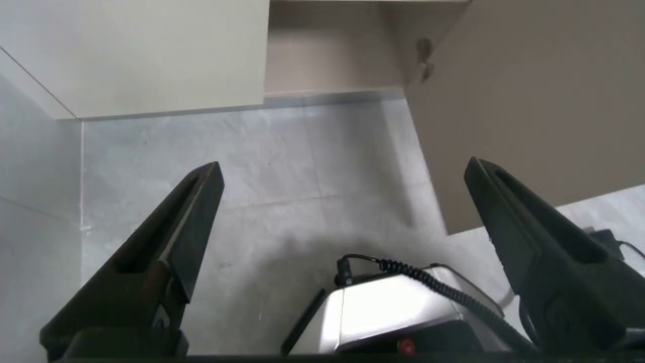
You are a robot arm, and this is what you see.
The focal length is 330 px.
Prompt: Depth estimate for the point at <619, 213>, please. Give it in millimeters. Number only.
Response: 1039

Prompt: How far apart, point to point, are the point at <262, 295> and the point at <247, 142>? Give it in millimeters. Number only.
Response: 378

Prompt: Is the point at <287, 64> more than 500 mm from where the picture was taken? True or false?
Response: True

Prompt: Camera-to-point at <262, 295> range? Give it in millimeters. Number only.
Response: 756

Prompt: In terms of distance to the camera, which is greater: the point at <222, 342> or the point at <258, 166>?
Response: point at <258, 166>

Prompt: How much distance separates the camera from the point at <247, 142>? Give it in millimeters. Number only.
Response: 842

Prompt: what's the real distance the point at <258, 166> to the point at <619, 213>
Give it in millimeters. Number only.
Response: 1154

